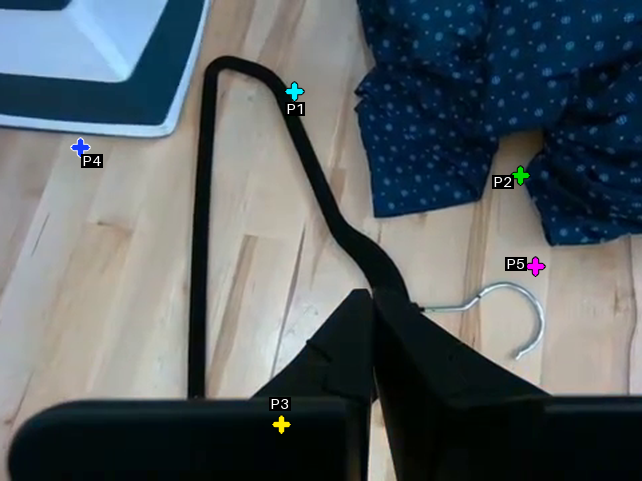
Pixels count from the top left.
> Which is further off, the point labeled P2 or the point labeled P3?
The point labeled P2 is farther.
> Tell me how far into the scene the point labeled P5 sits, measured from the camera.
Depth: 11.7 in.
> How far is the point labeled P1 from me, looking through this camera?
About 14.1 in.
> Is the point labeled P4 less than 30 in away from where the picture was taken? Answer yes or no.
yes
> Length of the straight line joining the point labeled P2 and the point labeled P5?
I get 2.7 in.
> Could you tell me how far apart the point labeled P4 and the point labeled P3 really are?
About 15.9 in.
